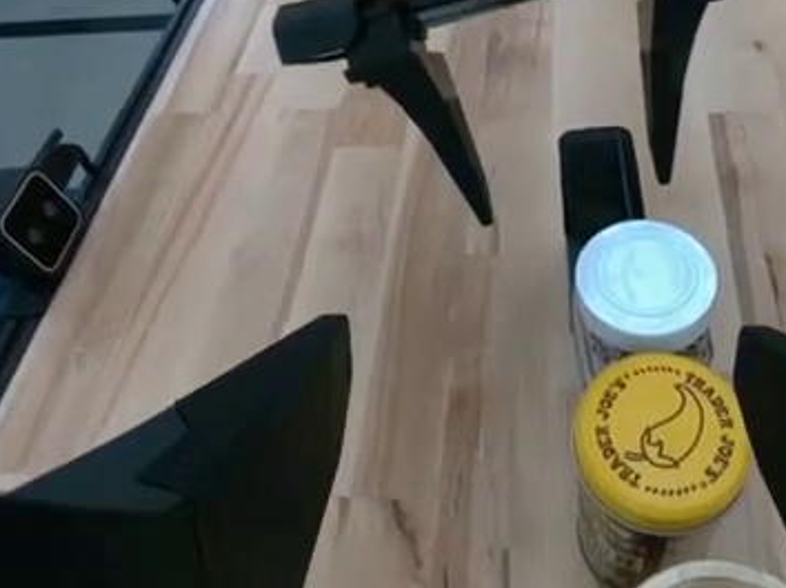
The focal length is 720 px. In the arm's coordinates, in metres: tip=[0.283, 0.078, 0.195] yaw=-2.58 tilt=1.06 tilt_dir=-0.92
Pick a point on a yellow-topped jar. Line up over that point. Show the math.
Yellow-topped jar: at (660, 440)
Where the gripper would land: below the picture
Error right in the picture ~ 0.024 m
Error up in the picture ~ 0.025 m
Picture right, in the arm's axes = (cos(yaw), sin(yaw)) = (cos(-2.58), sin(-2.58)) = (-0.846, -0.533)
Picture up, in the arm's axes = (-sin(yaw), cos(yaw)) = (0.533, -0.846)
Move = error right * picture right + error up * picture up = 0.024 * (-0.846, -0.533) + 0.025 * (0.533, -0.846) = (-0.007, -0.034) m
Target = tip + move = (0.283, 0.078) + (-0.007, -0.034) = (0.276, 0.044) m
Length of the move = sqrt((-0.007)**2 + (-0.034)**2) = 0.035 m
Lined up before the move (within 0.02 m)? 0.035 >= 0.02, so no
